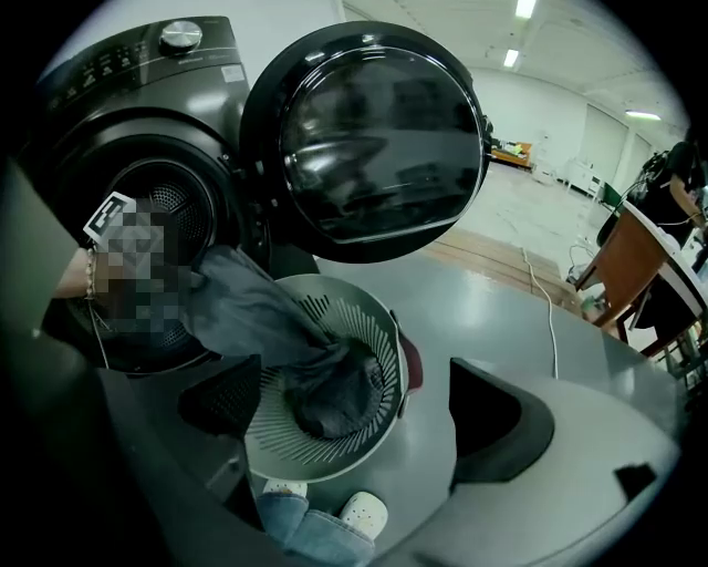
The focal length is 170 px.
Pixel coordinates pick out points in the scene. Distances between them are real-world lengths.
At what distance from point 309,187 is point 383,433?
33.1 cm

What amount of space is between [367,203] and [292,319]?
0.283 m

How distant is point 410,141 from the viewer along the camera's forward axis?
203 millimetres

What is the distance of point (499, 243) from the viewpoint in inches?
37.21

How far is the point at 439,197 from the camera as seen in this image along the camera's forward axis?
0.881 feet

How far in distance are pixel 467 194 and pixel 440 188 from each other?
0.060 metres

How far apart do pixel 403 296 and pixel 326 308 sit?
0.317m

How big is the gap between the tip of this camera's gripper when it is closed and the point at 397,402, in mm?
138

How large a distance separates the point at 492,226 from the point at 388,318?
5.597 feet

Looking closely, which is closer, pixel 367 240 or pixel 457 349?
pixel 367 240

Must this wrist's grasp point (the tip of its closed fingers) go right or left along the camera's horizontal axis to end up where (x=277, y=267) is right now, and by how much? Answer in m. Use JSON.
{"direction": "left", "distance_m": 0.180}

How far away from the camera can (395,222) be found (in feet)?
0.943

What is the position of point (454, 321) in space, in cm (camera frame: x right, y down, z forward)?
(32.5, 13.5, 49.1)

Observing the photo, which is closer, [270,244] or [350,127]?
[350,127]

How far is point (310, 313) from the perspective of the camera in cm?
41.5

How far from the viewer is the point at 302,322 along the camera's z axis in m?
0.373

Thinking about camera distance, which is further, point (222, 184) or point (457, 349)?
point (457, 349)

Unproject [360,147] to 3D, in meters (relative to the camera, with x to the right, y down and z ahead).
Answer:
(0.008, -0.191, 0.203)

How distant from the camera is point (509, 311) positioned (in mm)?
465

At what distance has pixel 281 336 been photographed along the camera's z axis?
332 millimetres

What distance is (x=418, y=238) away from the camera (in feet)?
1.267

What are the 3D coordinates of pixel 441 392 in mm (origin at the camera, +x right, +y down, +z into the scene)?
(231, 297, 363)

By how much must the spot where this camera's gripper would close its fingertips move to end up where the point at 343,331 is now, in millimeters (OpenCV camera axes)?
(-26, 96, 367)

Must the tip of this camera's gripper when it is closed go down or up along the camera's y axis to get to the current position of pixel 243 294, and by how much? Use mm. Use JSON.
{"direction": "up", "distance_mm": 28}

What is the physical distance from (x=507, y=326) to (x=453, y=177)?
51.3 cm

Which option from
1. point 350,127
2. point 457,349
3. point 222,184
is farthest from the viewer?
point 457,349

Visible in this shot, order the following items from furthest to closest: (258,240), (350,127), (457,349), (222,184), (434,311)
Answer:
1. (434,311)
2. (457,349)
3. (258,240)
4. (222,184)
5. (350,127)
